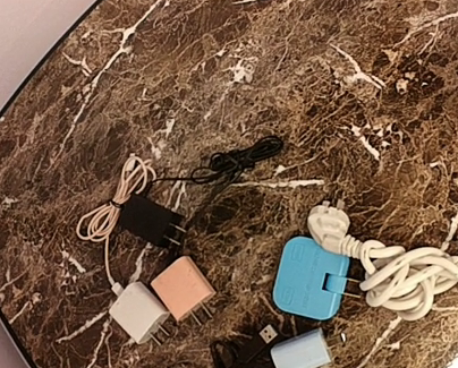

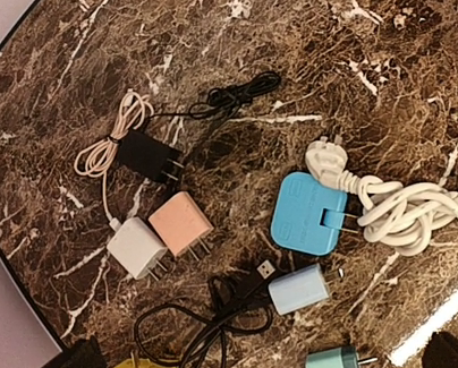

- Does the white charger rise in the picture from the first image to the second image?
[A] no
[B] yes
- [B] yes
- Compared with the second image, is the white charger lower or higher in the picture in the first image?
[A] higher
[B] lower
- [B] lower
